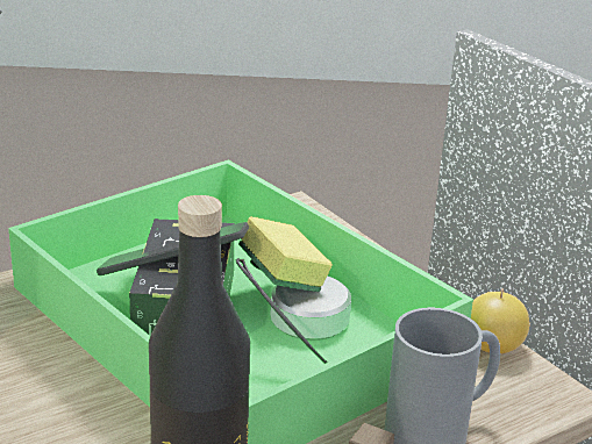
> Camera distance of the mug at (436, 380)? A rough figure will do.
Approx. 94 cm.
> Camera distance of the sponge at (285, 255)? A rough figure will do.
Approx. 112 cm.
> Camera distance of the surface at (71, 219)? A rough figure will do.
Approx. 122 cm.
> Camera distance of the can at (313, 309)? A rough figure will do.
Approx. 113 cm.
